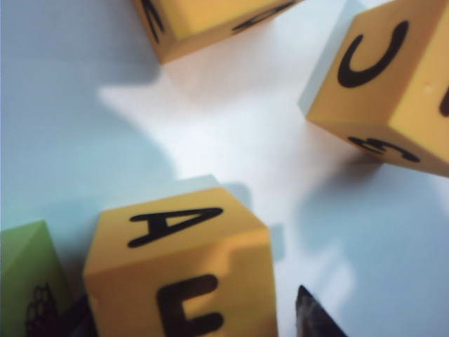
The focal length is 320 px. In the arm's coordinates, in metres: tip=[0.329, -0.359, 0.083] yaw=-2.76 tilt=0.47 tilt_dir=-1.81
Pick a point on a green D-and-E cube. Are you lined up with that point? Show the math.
Green D-and-E cube: at (36, 296)
Going straight down, the gripper lands at: (199, 297)
Error right in the image ≈ -0.045 m
Error up in the image ≈ 0.000 m
Image right, in the arm's axes = (cos(yaw), sin(yaw)) = (cos(-2.76), sin(-2.76)) = (-0.928, -0.372)
Image up, in the arm's axes = (-sin(yaw), cos(yaw)) = (0.372, -0.928)
Move = error right × image right + error up × image up = -0.045 × (-0.928, -0.372) + 0.000 × (0.372, -0.928) = (0.042, 0.017) m
Target = tip + move = (0.329, -0.359) + (0.042, 0.017) = (0.371, -0.342) m
Length of the move = √(0.042² + 0.017²) = 0.045 m
Lined up (within 0.02 m)? 0.045 ≥ 0.02, so no
